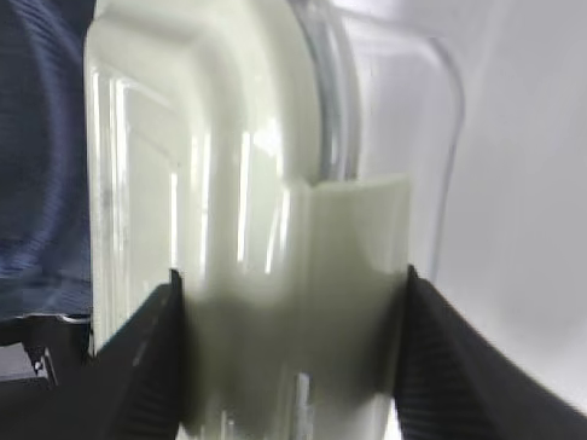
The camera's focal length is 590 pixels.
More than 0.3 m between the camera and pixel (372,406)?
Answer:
Nope
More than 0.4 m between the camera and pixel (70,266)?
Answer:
Nope
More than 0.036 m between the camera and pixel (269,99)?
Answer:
Yep
